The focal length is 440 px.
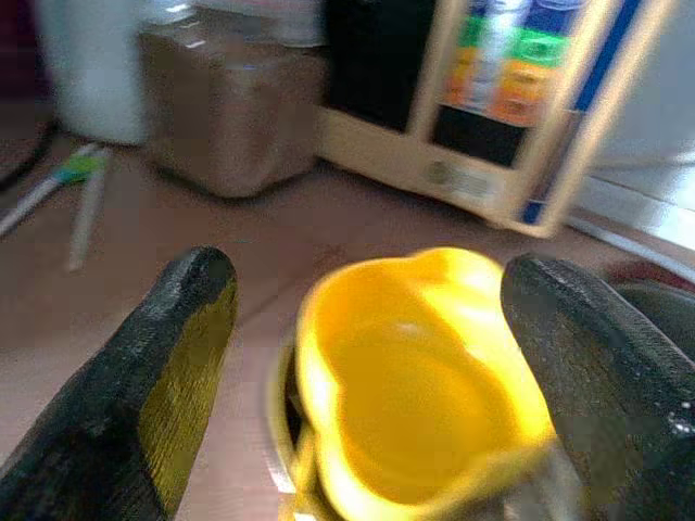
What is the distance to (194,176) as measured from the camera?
32.0 cm

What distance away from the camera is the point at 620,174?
1.434 feet

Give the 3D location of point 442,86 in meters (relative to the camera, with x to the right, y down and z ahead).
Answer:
(0.066, -0.126, 0.316)

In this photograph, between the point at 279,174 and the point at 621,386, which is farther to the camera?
the point at 279,174

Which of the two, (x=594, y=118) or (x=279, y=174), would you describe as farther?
(x=279, y=174)

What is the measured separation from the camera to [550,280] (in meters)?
0.09

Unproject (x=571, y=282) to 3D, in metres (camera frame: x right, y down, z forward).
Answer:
(0.042, 0.004, 0.082)

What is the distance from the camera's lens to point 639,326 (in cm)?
6.9

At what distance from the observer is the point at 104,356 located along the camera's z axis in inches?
2.53

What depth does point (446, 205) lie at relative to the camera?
394 millimetres

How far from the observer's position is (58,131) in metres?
0.36

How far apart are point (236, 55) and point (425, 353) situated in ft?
0.70

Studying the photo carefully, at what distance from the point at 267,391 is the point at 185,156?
7.62 inches

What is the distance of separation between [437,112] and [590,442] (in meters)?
0.29

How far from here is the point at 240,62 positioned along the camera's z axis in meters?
0.27

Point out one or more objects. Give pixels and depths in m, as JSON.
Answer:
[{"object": "yellow cup", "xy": [424, 370], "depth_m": 0.209}]

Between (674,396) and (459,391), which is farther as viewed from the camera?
(459,391)

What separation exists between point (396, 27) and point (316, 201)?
0.14 metres
